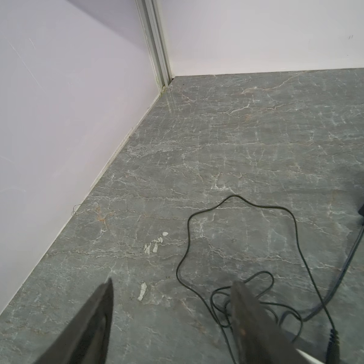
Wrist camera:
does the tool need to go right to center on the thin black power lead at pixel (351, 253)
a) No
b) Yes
b
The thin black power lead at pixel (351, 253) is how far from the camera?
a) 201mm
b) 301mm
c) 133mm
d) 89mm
a
